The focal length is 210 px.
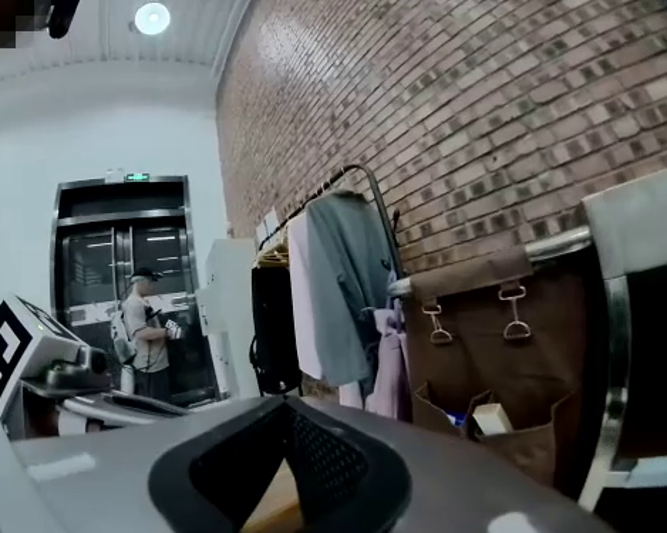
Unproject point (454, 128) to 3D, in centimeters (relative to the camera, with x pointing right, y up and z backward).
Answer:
(44.7, 49.7, -69.6)

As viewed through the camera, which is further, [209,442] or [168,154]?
[168,154]

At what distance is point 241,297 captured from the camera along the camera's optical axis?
186.4 centimetres

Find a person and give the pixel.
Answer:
(144, 333)

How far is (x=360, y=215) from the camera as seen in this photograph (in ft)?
2.555

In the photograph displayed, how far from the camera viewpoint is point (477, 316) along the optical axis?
259 millimetres

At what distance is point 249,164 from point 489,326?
96.27 inches

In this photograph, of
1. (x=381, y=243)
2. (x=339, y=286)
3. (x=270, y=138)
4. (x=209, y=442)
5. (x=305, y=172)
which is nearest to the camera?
(x=209, y=442)

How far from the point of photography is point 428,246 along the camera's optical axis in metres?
0.824

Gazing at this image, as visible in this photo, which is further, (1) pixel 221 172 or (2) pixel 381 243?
(1) pixel 221 172

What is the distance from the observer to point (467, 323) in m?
0.270

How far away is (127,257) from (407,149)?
315.5 centimetres

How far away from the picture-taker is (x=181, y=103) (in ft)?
9.415

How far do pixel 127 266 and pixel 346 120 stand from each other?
291.9 centimetres

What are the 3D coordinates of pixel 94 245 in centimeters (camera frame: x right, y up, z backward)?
(-298.4, 38.5, -173.3)

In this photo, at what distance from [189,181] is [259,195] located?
1675 mm

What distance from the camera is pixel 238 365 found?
1.661 m

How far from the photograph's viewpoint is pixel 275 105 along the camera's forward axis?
160.0cm
